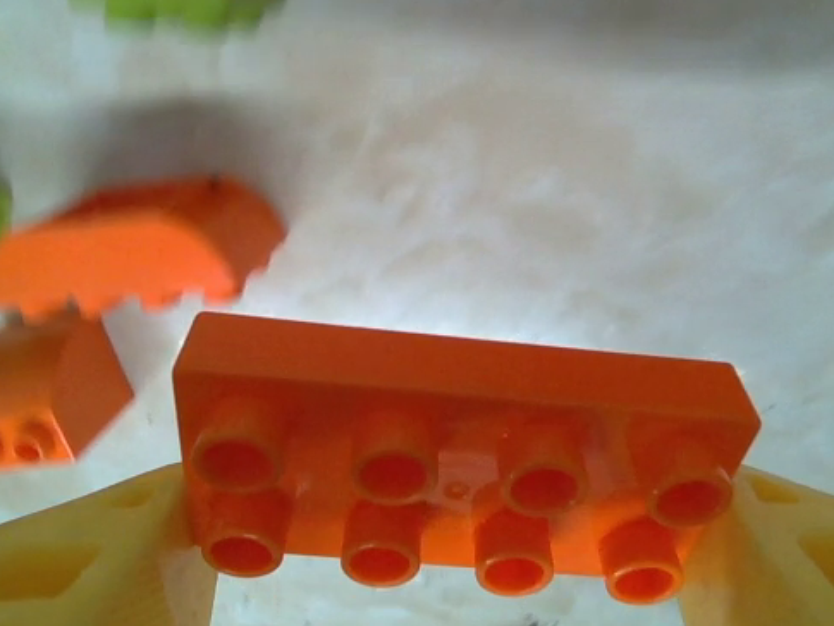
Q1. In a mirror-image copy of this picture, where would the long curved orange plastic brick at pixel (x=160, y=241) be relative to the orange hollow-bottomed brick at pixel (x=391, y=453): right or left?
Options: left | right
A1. right

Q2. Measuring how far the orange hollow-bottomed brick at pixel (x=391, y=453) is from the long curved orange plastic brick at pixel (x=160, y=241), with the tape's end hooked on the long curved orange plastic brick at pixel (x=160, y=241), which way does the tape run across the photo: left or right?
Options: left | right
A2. right

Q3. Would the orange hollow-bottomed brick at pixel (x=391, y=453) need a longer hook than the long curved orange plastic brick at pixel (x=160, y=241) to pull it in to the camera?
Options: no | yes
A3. no

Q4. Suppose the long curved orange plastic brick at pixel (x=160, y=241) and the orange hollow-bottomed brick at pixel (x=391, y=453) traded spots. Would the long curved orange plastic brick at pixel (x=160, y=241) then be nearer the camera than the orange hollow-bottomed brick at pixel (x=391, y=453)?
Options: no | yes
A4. yes

